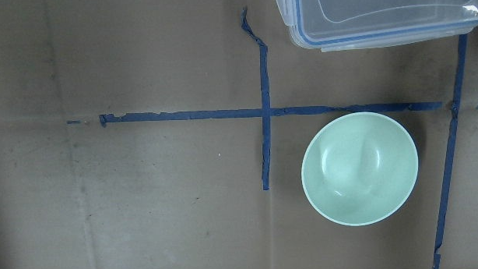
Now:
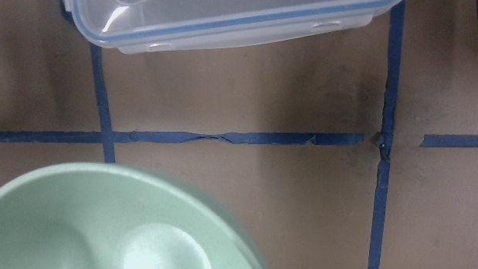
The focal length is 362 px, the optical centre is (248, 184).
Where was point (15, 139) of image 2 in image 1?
[195, 117]
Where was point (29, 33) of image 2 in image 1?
[215, 40]
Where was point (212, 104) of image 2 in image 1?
[343, 85]
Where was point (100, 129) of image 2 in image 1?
[261, 107]
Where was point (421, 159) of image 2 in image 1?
[477, 117]
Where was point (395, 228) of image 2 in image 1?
[460, 164]
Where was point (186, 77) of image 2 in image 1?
[326, 68]
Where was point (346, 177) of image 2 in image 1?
[429, 131]
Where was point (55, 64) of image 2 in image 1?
[232, 61]
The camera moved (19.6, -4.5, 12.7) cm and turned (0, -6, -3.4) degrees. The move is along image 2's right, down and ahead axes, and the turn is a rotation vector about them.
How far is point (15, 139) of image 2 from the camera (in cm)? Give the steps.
Same point in image 1: (195, 117)
Lens distortion: small
Without the rotation = (195, 117) rotated by (0, 6, 3.4) degrees = (237, 116)
Disparity in x = 237 - 15 = 222 px
Pixels from centre = 237 - 248 = -11 px
Depth = (focal length * move right - pixels from centre * move ahead) / disparity = (362 * 19.6 - (-11) * 12.7) / 222 = (7095.2 - (-139.7)) / 222 = 7234.9 / 222 = 32.6 cm
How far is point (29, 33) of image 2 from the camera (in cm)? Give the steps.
Same point in image 1: (215, 40)
Lens distortion: small
Without the rotation = (215, 40) rotated by (0, 6, 3.4) degrees = (262, 40)
Disparity in x = 262 - 29 = 233 px
Pixels from centre = 262 - 248 = 14 px
Depth = (focal length * move right - pixels from centre * move ahead) / disparity = (362 * 19.6 - 14 * 12.7) / 233 = (7095.2 - 177.8) / 233 = 6917.4 / 233 = 29.7 cm
